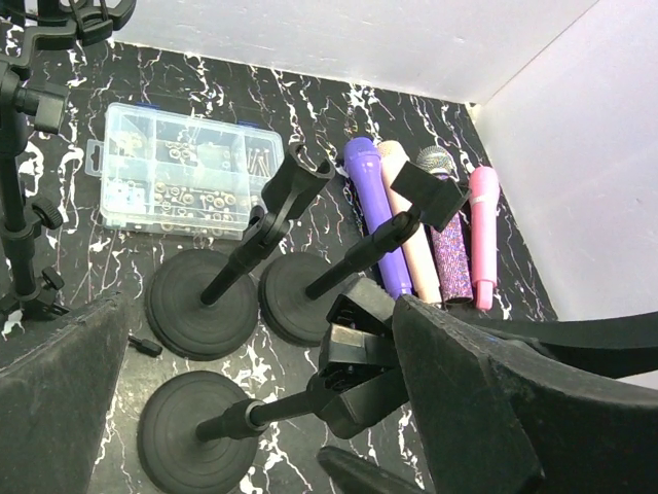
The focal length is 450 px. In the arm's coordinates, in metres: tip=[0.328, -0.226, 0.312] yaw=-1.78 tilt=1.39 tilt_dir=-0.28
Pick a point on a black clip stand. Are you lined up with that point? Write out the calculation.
Black clip stand: pixel (199, 295)
Going straight down, the gripper lands at: (133, 420)
Gap right in the picture ≈ 0.045 m
Gap up in the picture ≈ 0.117 m
Picture right, in the arm's axes = (cos(yaw), sin(yaw)) = (cos(-1.78), sin(-1.78)) = (-0.208, -0.978)
Picture up, in the arm's axes = (-sin(yaw), cos(yaw)) = (0.978, -0.208)
Move = gap right × picture right + gap up × picture up = 0.045 × (-0.208, -0.978) + 0.117 × (0.978, -0.208) = (0.105, -0.068) m
New position = tip + move = (0.328, -0.226) + (0.105, -0.068) = (0.433, -0.294) m
Distance to move = √(0.105² + (-0.068)²) = 0.125 m
Lined up (within 0.02 m)? 0.125 ≥ 0.02, so no
